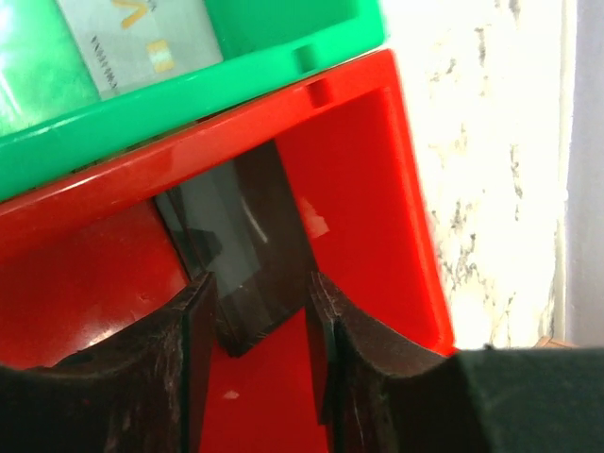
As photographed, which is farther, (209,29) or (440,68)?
(440,68)

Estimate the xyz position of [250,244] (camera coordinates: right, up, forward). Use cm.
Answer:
(-2.4, -0.8, 18.6)

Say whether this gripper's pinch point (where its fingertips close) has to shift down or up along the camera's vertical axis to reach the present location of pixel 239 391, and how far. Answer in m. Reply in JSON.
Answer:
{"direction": "down", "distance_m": 0.050}

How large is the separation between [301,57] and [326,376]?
0.081m

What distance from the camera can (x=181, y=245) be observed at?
170 millimetres

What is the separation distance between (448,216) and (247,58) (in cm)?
22.8

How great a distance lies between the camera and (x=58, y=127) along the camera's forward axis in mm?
76

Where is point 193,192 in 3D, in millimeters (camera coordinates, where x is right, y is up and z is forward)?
(-45, 14, 169)

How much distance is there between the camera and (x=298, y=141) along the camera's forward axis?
0.169m

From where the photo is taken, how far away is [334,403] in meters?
0.082

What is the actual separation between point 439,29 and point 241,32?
6.26 inches

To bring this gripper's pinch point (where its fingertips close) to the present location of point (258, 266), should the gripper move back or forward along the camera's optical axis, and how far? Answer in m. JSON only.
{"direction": "forward", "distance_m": 0.041}

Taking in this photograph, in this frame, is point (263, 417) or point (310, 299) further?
point (263, 417)

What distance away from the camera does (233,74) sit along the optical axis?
98 millimetres

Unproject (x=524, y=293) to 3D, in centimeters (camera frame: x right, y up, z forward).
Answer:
(20.0, -6.1, 37.8)

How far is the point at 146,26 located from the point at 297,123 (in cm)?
9.0

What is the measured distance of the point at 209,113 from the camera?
0.317 ft

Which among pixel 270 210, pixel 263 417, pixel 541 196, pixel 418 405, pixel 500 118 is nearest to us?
pixel 418 405

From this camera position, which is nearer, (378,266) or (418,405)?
(418,405)

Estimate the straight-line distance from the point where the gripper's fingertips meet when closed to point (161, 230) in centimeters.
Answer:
5.0

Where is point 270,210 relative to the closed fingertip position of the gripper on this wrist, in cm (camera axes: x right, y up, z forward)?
(0.0, 2.7, 4.2)

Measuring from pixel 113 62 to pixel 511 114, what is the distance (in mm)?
298

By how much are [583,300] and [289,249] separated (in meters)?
0.391

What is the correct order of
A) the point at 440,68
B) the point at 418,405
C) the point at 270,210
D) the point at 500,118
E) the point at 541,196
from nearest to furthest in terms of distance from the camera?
the point at 418,405, the point at 270,210, the point at 440,68, the point at 500,118, the point at 541,196

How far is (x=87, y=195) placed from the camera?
0.080m

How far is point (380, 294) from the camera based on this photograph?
0.175m

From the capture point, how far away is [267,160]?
0.607 ft
